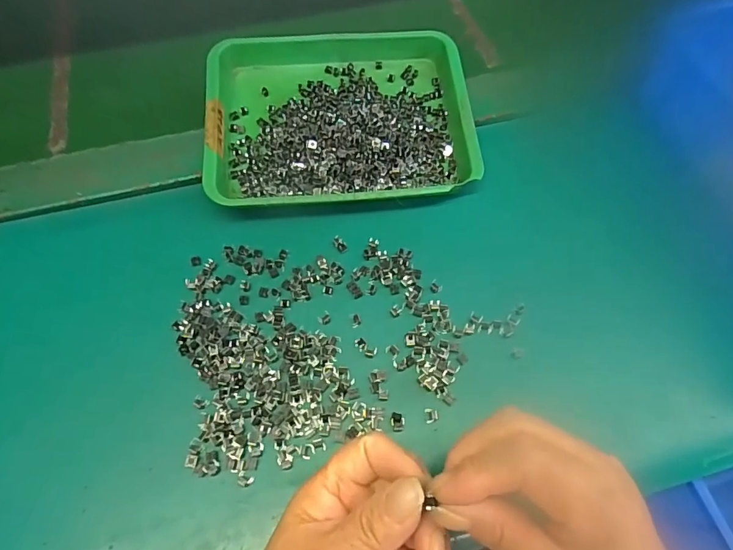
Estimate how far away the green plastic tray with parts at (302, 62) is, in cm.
37.5
